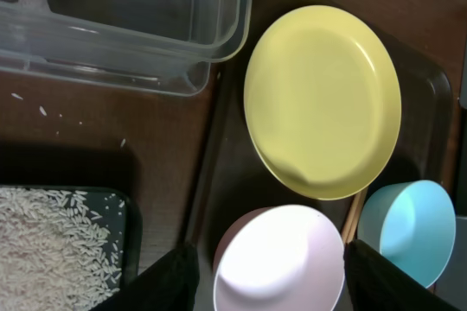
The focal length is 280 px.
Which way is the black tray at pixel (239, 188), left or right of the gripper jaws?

left

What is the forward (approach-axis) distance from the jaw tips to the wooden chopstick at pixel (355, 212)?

18.1 centimetres

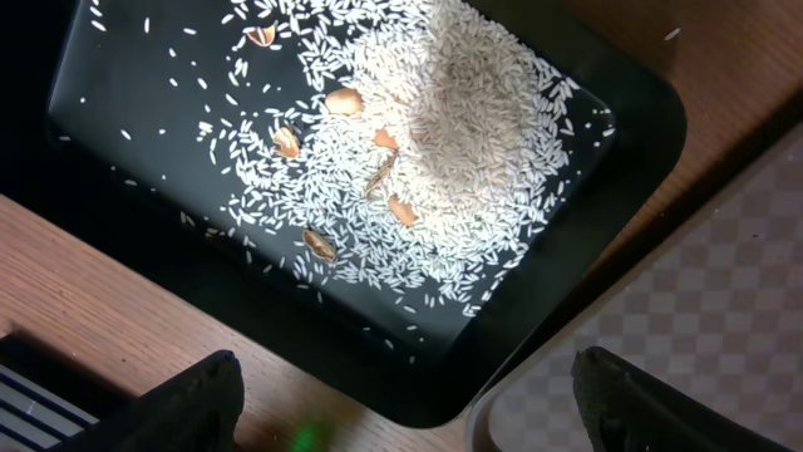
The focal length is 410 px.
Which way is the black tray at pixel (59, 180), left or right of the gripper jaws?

left

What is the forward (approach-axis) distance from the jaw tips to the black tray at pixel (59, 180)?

11.9 centimetres

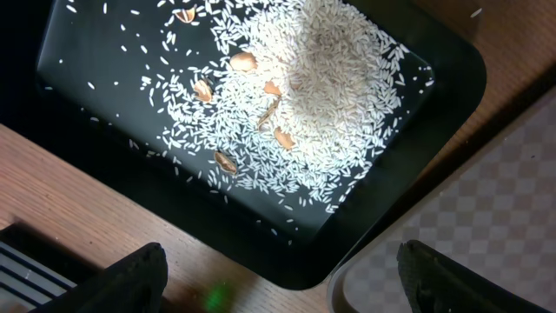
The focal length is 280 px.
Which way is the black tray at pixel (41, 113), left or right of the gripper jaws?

left

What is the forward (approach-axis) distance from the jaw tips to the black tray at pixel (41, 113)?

12.3 centimetres

